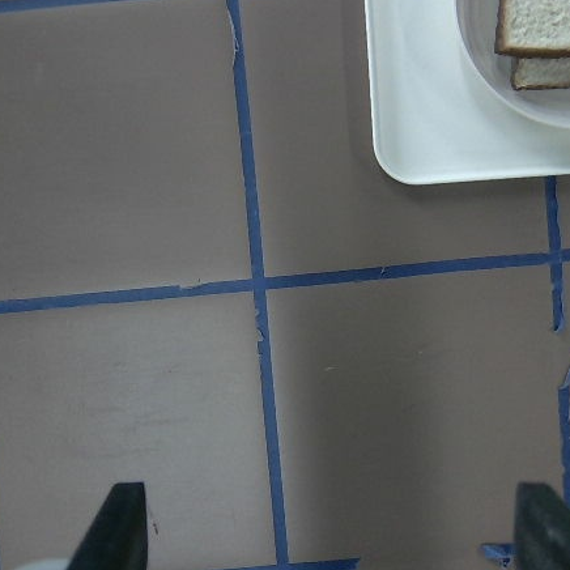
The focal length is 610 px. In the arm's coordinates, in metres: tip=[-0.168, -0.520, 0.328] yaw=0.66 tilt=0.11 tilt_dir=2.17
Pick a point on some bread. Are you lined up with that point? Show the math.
Bread: at (558, 9)
Where the gripper would land: (296, 349)
Error right in the image ≈ 0.196 m
Error up in the image ≈ 0.249 m
Image right, in the arm's axes = (cos(yaw), sin(yaw)) = (cos(0.66), sin(0.66)) = (0.790, 0.613)
Image up, in the arm's axes = (-sin(yaw), cos(yaw)) = (-0.613, 0.790)
Move = error right × image right + error up × image up = 0.196 × (0.790, 0.613) + 0.249 × (-0.613, 0.790) = (0.002, 0.317) m
Goal = tip + move = (-0.168, -0.520) + (0.002, 0.317) = (-0.166, -0.203) m
Length of the move = √(0.002² + 0.317²) = 0.317 m
Lined up (within 0.02 m)? 0.317 ≥ 0.02, so no
